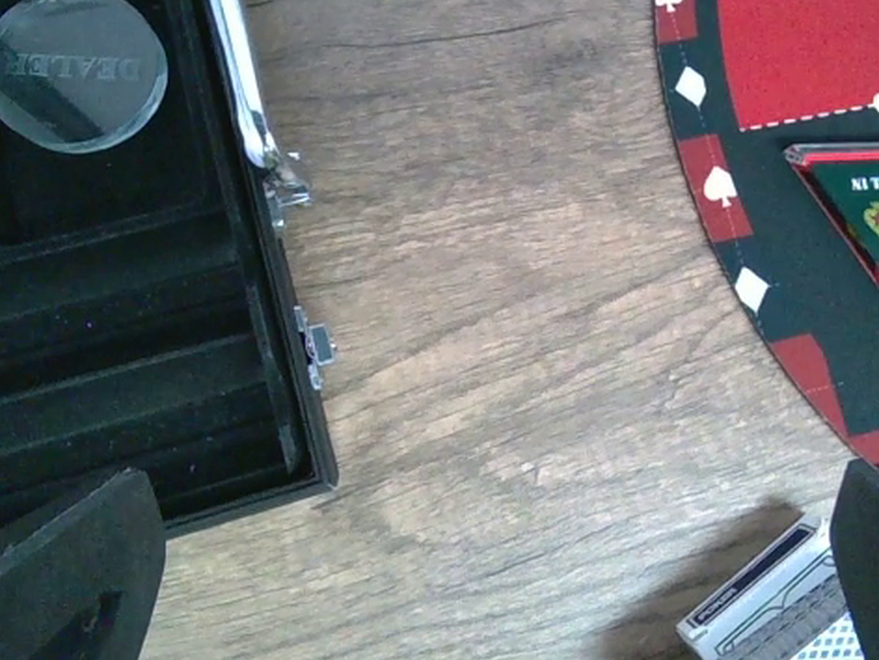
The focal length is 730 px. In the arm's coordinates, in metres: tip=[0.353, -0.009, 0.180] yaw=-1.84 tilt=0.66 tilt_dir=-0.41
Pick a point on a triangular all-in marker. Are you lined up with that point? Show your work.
Triangular all-in marker: at (872, 187)
Going straight down, the gripper lands at: (449, 444)
Offset right in the image ≈ 0.167 m
Offset up in the image ≈ 0.096 m
Image right, in the arm's axes = (cos(yaw), sin(yaw)) = (cos(-1.84), sin(-1.84)) = (-0.266, -0.964)
Image up, in the arm's axes = (-sin(yaw), cos(yaw)) = (0.964, -0.266)
Move = offset right * image right + offset up * image up = 0.167 * (-0.266, -0.964) + 0.096 * (0.964, -0.266) = (0.048, -0.187) m
New position = tip + move = (0.353, -0.009) + (0.048, -0.187) = (0.401, -0.196) m
Length of the move = sqrt(0.048^2 + (-0.187)^2) = 0.193 m
Lined up (within 0.02 m)? 0.193 >= 0.02, so no
